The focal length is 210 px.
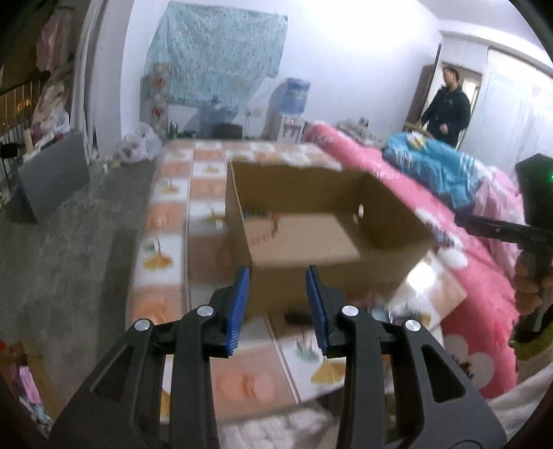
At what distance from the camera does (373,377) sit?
44 mm

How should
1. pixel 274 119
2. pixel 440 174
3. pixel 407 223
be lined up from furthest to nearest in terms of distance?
pixel 274 119
pixel 440 174
pixel 407 223

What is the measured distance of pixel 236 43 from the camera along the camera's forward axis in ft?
4.98

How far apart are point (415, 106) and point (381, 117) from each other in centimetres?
72.2

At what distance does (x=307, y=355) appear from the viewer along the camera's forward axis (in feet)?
0.71

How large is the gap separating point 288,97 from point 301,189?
1897mm

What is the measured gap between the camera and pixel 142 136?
1484mm

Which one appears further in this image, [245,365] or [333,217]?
[333,217]

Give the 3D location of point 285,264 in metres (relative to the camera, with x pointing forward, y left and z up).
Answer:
(0.183, -0.006, -0.040)

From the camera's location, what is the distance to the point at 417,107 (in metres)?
2.36

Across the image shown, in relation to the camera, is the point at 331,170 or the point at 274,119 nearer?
the point at 331,170

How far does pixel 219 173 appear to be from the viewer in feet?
1.69

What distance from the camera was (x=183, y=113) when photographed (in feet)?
5.96

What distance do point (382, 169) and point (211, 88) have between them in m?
1.87

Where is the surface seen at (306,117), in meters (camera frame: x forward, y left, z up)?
(2.212, -0.320, 1.161)

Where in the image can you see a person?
(448, 111)

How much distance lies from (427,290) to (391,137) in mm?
910

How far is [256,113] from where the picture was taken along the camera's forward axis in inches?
81.75
